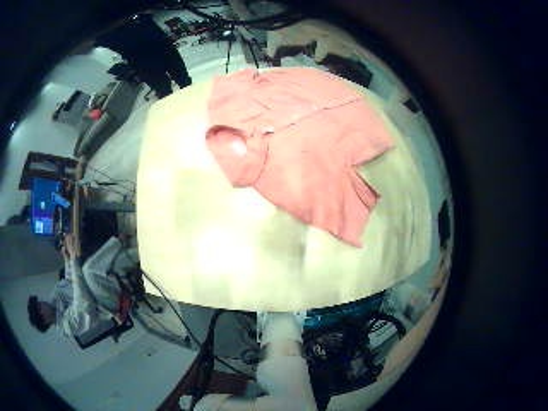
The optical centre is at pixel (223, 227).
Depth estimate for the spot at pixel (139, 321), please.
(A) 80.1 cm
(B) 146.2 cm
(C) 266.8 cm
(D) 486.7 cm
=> B
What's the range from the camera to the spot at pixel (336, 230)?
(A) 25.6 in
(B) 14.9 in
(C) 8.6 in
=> C
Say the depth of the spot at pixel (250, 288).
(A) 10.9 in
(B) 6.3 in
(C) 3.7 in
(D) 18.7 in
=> A
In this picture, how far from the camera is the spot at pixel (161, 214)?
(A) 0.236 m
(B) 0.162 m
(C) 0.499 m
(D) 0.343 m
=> D
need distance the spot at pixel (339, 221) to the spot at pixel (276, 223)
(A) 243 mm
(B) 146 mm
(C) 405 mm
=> B
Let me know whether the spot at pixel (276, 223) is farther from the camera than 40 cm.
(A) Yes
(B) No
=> B
